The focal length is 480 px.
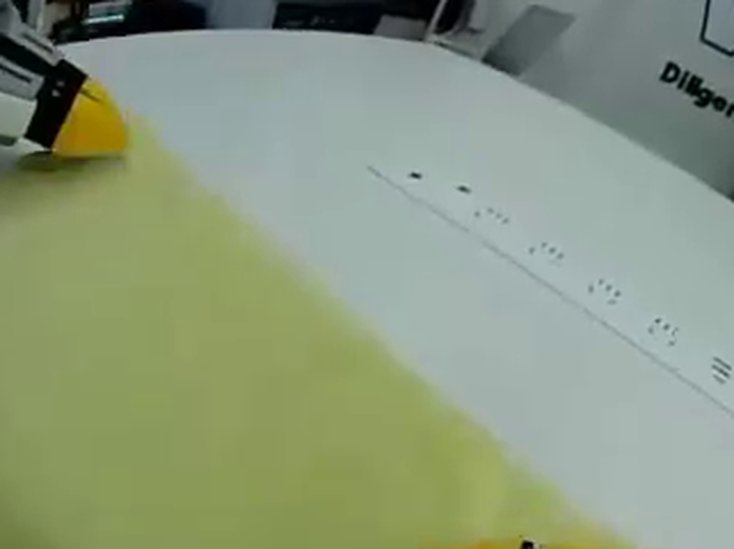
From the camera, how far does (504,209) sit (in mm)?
313

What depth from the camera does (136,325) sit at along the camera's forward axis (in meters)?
0.158

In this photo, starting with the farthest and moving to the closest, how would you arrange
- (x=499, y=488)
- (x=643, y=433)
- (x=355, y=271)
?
1. (x=355, y=271)
2. (x=643, y=433)
3. (x=499, y=488)

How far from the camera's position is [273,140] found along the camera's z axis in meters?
0.321

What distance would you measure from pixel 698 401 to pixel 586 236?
0.154 metres

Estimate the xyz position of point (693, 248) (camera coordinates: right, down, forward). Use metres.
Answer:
(0.290, -0.030, 0.363)

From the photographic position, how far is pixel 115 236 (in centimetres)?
19.4

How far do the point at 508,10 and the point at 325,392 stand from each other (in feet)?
7.889

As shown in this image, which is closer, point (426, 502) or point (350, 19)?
point (426, 502)

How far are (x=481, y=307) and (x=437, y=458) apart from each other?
9.6 centimetres

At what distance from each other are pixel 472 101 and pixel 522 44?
5.135 ft

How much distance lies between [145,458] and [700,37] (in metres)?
2.539

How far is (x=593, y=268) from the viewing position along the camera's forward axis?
0.903ft

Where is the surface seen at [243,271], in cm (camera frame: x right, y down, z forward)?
(-5.2, -0.2, 19.6)

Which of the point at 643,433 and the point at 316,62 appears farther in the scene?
the point at 316,62

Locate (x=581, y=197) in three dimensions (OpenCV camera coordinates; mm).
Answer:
(179, -68, 378)

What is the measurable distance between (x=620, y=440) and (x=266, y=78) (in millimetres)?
429

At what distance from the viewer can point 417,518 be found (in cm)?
11.8

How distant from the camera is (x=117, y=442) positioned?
0.120 metres

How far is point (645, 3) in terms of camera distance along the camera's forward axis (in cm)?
182.9

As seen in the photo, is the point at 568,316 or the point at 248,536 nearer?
the point at 248,536

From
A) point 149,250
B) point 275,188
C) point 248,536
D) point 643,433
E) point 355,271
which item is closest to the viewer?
point 248,536

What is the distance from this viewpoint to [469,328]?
20.2cm
